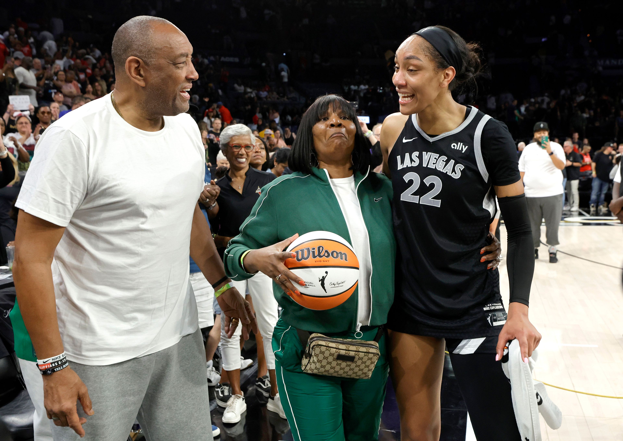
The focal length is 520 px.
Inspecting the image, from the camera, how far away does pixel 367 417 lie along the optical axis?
6.48 ft

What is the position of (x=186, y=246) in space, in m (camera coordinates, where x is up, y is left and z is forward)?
(-0.09, 0.42, 1.74)

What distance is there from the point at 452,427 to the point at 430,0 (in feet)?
71.0

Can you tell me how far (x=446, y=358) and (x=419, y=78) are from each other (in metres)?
2.94

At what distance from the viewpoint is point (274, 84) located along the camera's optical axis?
57.5ft

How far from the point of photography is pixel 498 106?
18047mm

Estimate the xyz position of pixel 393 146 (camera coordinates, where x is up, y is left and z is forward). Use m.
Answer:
(0.30, -0.33, 2.10)

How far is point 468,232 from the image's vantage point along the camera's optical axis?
1.92 metres

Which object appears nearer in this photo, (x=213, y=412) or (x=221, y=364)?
(x=213, y=412)

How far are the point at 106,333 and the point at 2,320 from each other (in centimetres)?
200

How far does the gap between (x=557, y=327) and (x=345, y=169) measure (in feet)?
12.2

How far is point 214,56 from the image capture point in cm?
1750

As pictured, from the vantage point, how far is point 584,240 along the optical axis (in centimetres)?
902

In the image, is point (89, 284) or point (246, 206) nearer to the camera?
point (89, 284)

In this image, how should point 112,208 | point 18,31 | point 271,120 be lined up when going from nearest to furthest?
point 112,208, point 18,31, point 271,120

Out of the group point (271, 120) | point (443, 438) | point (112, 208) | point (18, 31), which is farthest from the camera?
point (271, 120)

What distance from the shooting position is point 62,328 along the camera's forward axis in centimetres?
151

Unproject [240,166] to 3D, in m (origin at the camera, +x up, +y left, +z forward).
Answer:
(0.37, 0.49, 3.56)

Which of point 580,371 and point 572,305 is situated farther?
point 572,305

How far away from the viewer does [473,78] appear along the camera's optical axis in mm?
2057

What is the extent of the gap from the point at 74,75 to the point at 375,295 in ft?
33.6

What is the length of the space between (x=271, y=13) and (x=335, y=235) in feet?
64.0

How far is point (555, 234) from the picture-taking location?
7.30 metres
